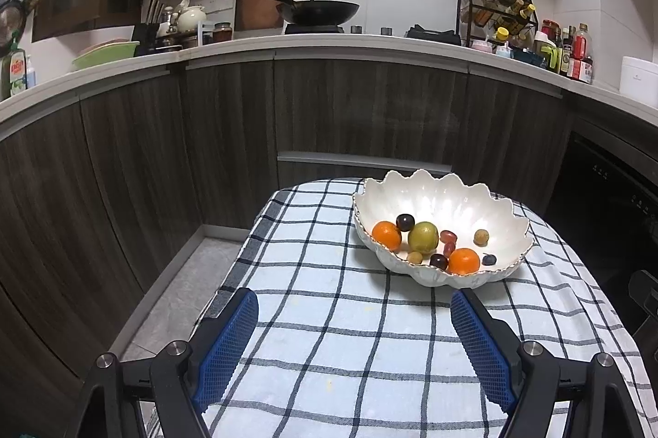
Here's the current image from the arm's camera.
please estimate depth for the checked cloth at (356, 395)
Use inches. Looks like 9.0 in.
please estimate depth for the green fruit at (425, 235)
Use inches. Looks like 15.4 in.
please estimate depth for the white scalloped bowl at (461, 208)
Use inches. Looks like 19.8 in.
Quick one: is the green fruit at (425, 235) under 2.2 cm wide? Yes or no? no
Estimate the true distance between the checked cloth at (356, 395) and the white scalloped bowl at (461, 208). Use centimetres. Somewhere around 38.4 cm.
